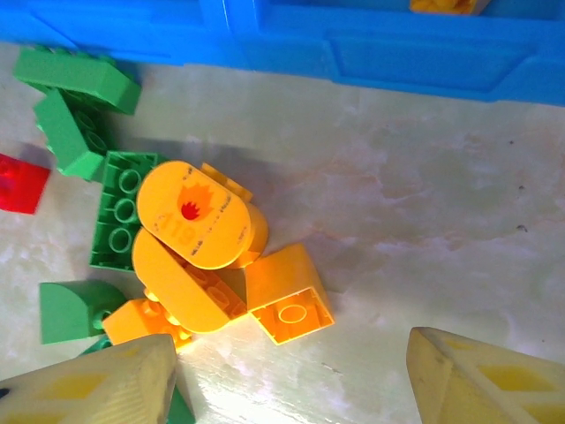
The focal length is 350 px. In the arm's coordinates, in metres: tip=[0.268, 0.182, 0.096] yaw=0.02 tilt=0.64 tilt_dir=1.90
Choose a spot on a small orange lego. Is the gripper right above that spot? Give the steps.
Small orange lego: at (290, 299)
Where the gripper would land: (326, 314)
Gap right in the image ~ -0.015 m
Gap up in the image ~ 0.008 m
Image right, in the arm's axes = (cos(yaw), sin(yaw)) = (cos(0.02), sin(0.02)) = (1.000, 0.020)
Image up, in the arm's axes = (-sin(yaw), cos(yaw)) = (-0.020, 1.000)
Move = gap right * image right + gap up * image up = -0.015 * (1.000, 0.020) + 0.008 * (-0.020, 1.000) = (-0.015, 0.008) m
Goal = tip + move = (0.268, 0.182) + (-0.015, 0.008) = (0.253, 0.190) m
Distance to move = sqrt((-0.015)**2 + 0.008**2) = 0.017 m
Lined up (within 0.02 m)? 0.017 < 0.02, so yes
